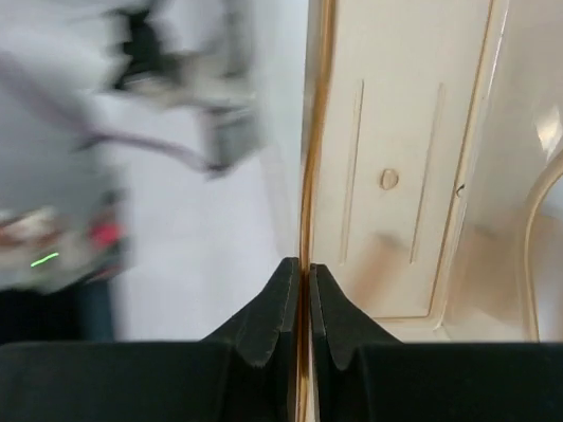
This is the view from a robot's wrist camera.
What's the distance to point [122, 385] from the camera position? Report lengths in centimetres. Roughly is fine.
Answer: 3 centimetres
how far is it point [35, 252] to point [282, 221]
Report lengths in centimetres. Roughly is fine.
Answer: 91 centimetres
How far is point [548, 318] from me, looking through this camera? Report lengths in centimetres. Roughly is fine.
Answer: 25 centimetres
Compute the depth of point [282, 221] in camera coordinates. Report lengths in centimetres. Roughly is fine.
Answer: 46 centimetres
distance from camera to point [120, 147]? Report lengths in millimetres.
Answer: 871 millimetres
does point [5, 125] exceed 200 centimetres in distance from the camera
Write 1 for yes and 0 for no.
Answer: 0
